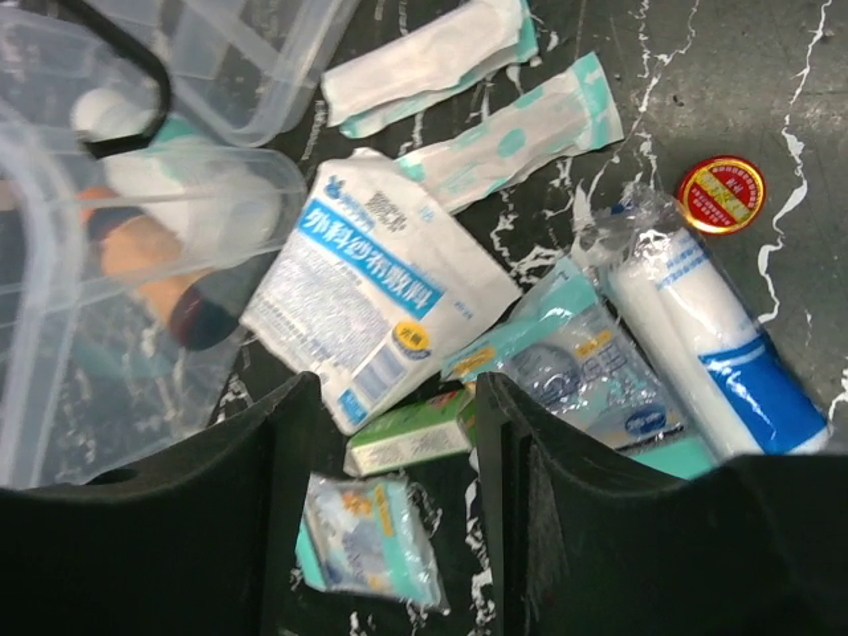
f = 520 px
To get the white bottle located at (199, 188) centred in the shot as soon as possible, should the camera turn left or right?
left
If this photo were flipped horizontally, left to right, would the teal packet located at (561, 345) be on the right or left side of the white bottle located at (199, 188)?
left
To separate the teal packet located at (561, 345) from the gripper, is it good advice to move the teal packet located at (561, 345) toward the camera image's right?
yes
